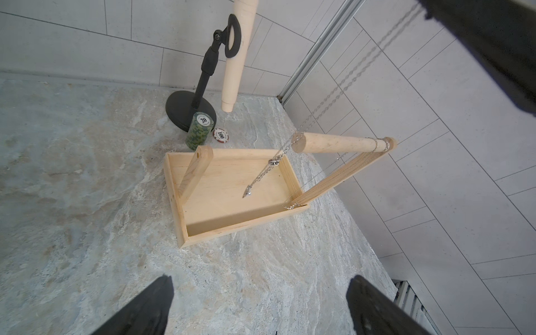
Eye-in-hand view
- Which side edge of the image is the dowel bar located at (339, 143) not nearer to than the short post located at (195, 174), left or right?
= left
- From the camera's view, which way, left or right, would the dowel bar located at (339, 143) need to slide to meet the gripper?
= left
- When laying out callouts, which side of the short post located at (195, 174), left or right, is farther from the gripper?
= left
